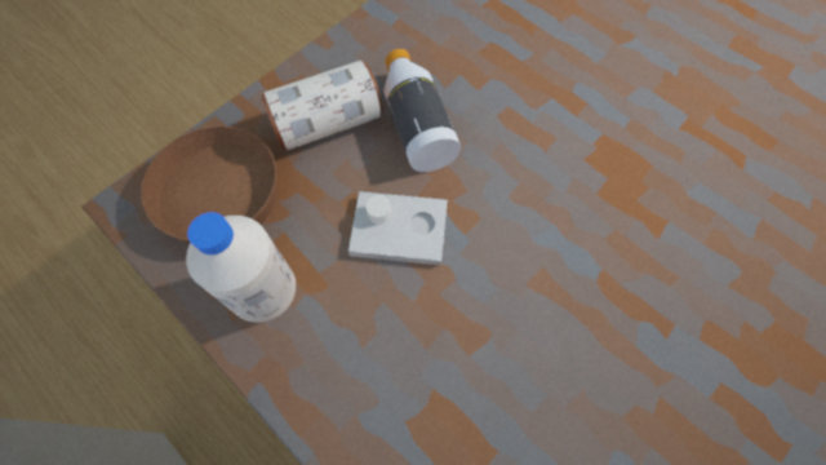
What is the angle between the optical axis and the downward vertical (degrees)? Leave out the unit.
25
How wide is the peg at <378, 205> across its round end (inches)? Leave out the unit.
1
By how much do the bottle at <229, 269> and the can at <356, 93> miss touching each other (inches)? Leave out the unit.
5
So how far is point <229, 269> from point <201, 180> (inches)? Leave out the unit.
8
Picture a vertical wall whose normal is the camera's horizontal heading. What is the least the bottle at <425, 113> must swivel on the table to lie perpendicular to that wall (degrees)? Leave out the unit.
17
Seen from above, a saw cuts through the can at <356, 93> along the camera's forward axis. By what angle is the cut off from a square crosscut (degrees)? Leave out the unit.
24
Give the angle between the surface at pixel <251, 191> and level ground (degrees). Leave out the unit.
0
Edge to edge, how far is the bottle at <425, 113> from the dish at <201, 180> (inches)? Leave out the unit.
5
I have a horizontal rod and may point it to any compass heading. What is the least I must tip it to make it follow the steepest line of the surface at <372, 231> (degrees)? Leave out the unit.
0
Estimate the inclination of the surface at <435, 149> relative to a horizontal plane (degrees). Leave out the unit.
90
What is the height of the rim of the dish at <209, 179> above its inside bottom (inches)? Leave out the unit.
1
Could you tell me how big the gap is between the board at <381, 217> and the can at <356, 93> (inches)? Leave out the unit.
3
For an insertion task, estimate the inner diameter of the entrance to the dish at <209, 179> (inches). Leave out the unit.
5
